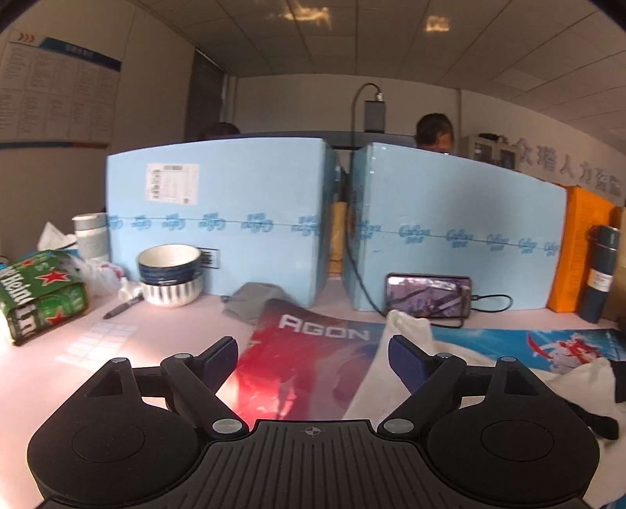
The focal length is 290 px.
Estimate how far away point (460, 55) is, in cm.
236.0
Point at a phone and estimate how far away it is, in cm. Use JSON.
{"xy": [425, 296], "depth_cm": 47.0}
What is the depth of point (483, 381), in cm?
7.9
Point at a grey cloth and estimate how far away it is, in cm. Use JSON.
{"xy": [246, 304], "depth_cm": 45.0}
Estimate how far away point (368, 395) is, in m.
0.276
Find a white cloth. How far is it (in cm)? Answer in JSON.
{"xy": [375, 393], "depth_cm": 27.7}
